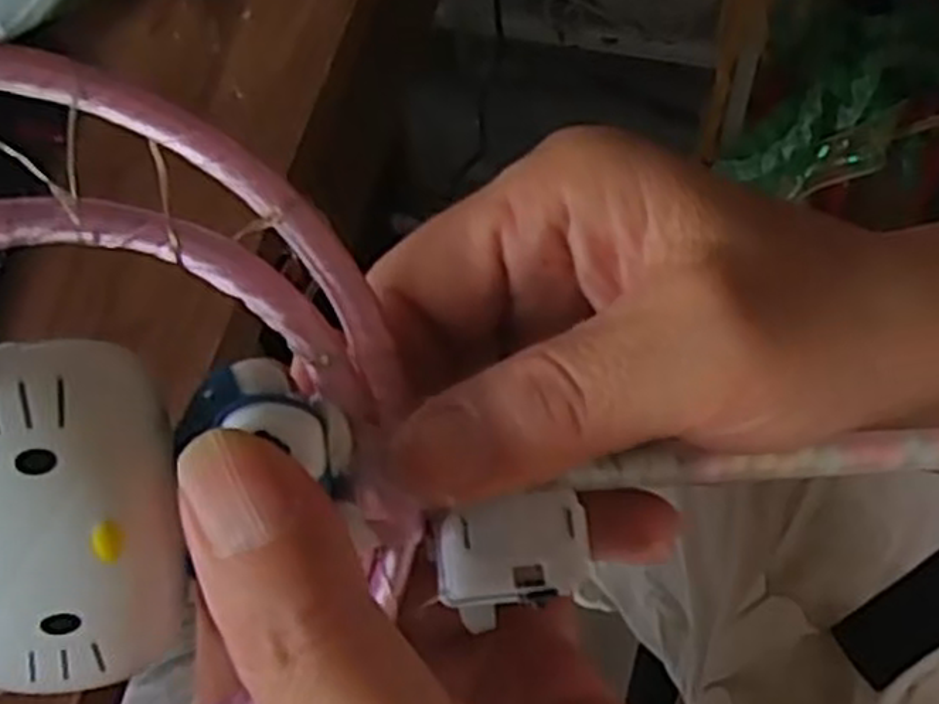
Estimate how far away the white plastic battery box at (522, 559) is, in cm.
17.4
